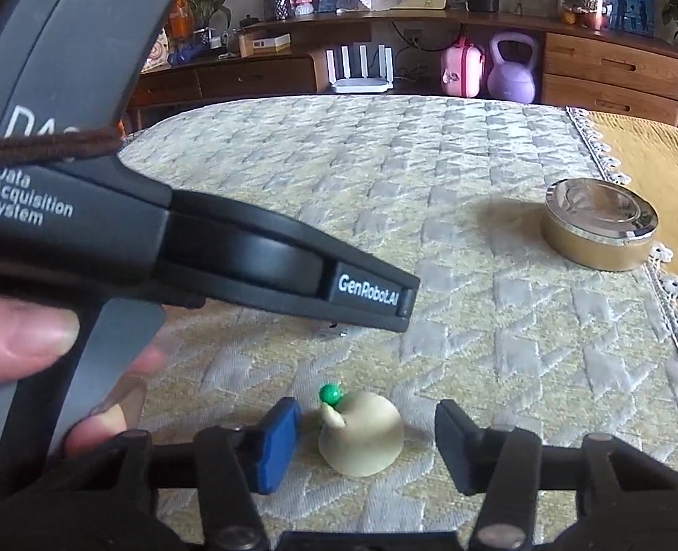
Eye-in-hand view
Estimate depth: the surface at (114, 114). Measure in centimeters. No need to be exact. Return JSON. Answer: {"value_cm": 8}
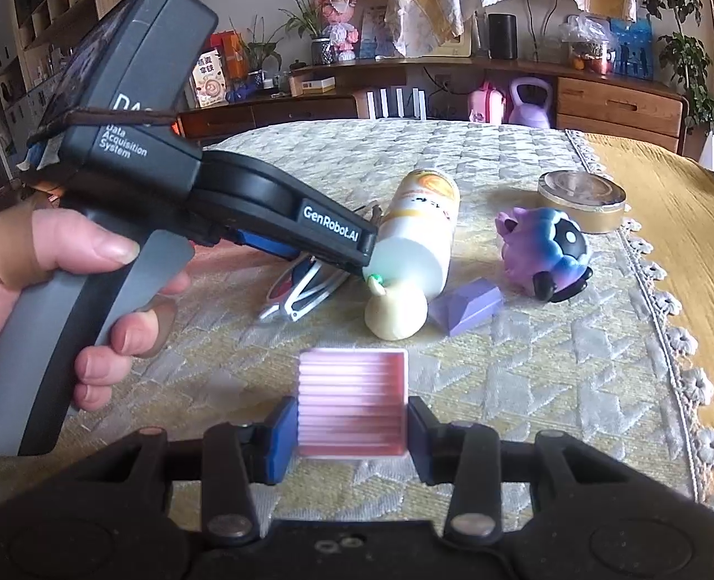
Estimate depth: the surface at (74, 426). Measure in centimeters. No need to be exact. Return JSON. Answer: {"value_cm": 17}
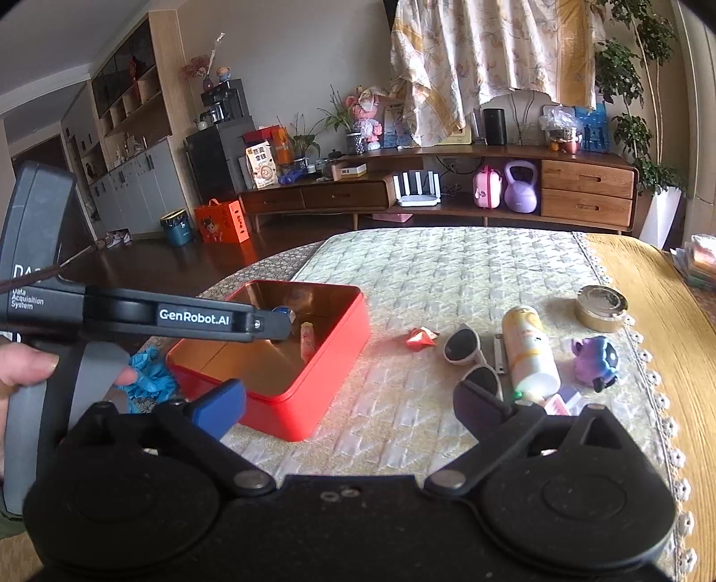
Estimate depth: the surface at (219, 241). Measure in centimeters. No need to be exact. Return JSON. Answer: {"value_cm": 244}
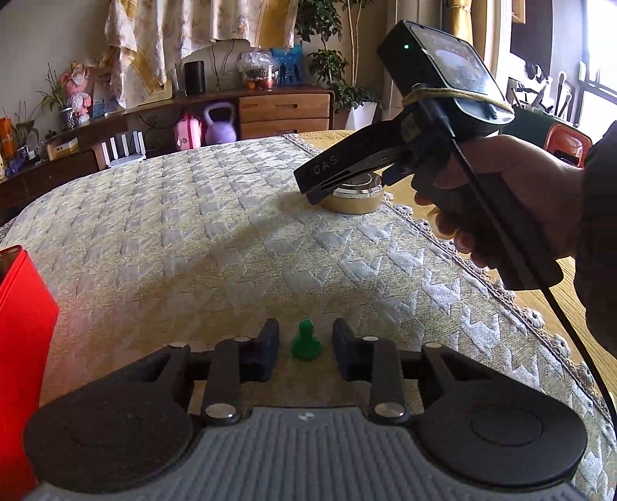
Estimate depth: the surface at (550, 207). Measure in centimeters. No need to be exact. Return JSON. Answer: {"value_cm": 10}
